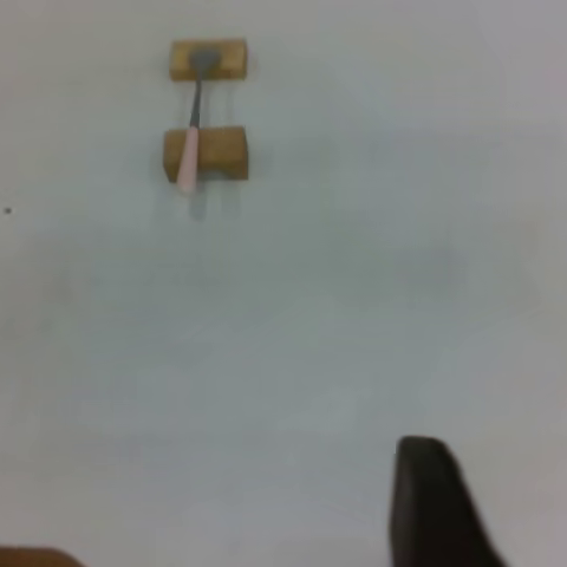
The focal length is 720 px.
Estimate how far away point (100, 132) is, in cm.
50.3
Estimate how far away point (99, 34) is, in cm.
53.4
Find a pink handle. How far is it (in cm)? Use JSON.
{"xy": [188, 170], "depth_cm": 45.6}
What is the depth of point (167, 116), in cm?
50.4
